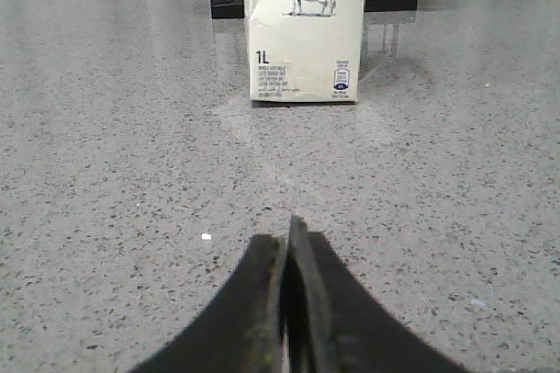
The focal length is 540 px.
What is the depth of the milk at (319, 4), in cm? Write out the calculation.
Actual size ≈ 7.4 cm
Endpoints: (244, 4), (363, 4)
Apparent size = 363 − 244 = 119 px
Depth = focal length × actual size ÷ apparent size = 540 × 7.4 ÷ 119 = 33.6 cm
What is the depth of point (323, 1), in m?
0.328
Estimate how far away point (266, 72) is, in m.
0.349
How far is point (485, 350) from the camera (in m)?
0.181
